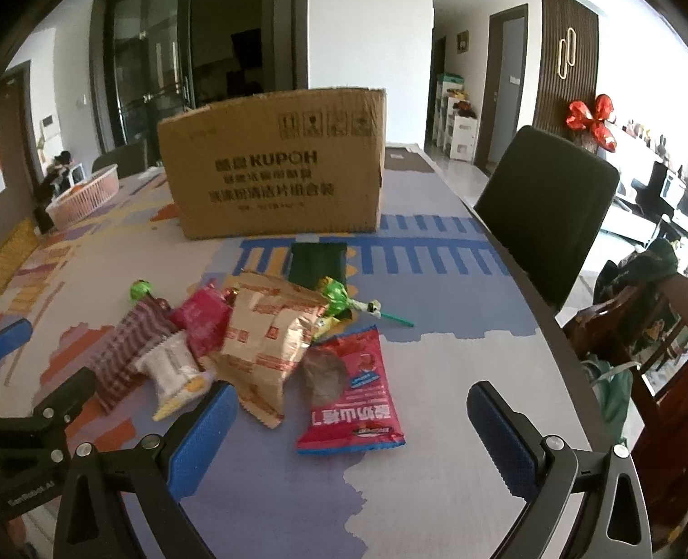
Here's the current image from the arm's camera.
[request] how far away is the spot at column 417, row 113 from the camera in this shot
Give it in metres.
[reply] About 1.211 m
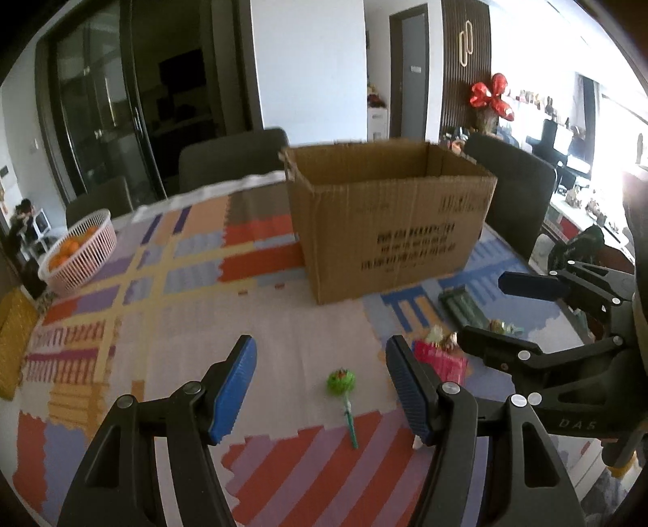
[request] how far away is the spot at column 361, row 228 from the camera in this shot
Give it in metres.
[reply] About 0.227 m
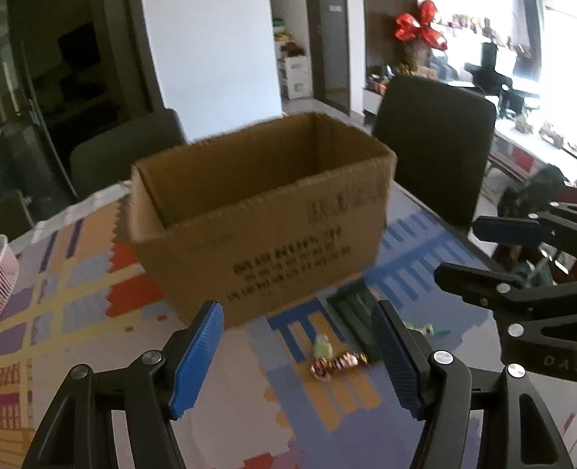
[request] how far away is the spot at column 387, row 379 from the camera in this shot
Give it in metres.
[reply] About 0.217 m
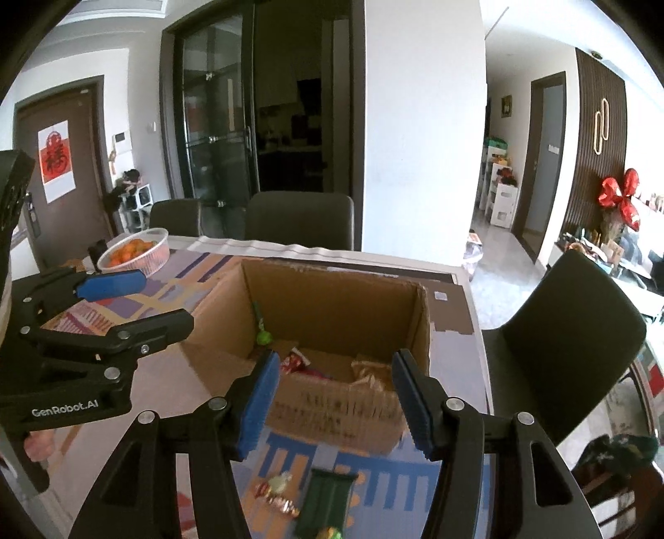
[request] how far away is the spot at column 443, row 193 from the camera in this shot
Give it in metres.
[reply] About 1.170 m
